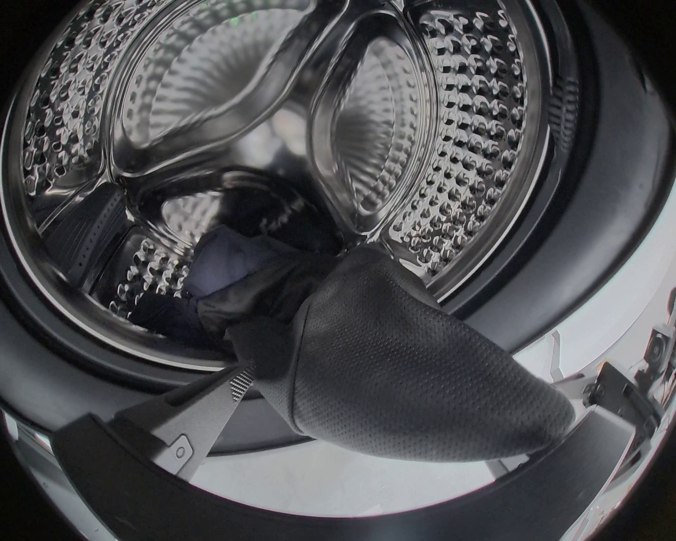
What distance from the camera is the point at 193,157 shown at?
16.9 cm

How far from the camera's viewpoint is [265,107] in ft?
0.497

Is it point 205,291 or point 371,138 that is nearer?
point 205,291

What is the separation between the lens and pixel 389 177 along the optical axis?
30.3 centimetres

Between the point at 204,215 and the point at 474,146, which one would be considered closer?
the point at 474,146

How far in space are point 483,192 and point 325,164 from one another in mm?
220

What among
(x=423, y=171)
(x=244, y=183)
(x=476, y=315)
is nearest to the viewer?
(x=476, y=315)

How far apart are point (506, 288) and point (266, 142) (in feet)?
0.934

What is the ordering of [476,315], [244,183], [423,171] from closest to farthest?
[476,315] < [244,183] < [423,171]

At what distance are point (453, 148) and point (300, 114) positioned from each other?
0.743ft

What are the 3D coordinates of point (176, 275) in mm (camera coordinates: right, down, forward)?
(-254, 9, 230)

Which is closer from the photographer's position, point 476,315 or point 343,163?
point 476,315

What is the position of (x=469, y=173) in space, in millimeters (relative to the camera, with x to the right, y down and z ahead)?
(187, -139, 207)

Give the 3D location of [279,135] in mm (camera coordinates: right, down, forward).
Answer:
(-71, -163, 184)

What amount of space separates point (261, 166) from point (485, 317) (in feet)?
0.966

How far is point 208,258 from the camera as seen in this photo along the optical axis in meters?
0.180

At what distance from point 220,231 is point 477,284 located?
26.4 cm

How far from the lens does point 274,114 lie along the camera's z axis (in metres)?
0.162

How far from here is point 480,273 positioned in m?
0.129

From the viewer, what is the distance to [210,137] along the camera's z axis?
0.159 meters

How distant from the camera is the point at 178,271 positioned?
236 millimetres

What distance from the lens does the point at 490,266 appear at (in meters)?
0.121

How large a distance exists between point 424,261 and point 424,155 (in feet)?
0.625
